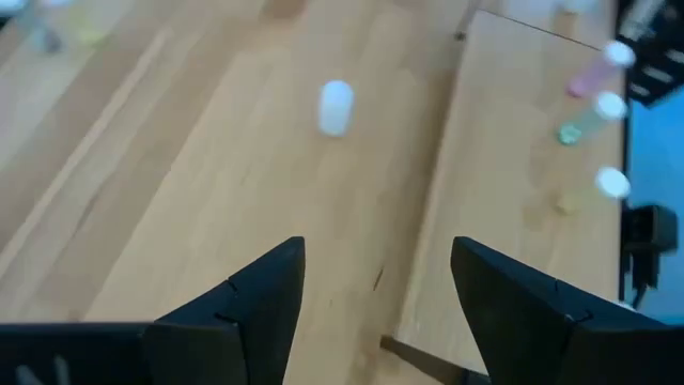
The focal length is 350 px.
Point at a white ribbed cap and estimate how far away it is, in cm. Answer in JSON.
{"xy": [618, 54], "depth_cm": 34.0}
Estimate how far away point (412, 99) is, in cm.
42.1
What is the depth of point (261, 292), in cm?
6.9
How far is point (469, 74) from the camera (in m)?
0.390
